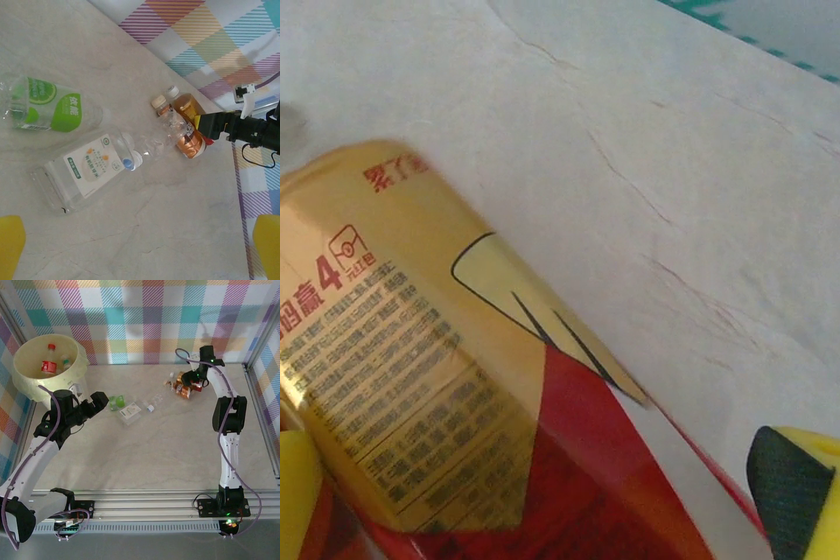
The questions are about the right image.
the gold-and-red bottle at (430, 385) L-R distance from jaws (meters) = 0.019 to the left
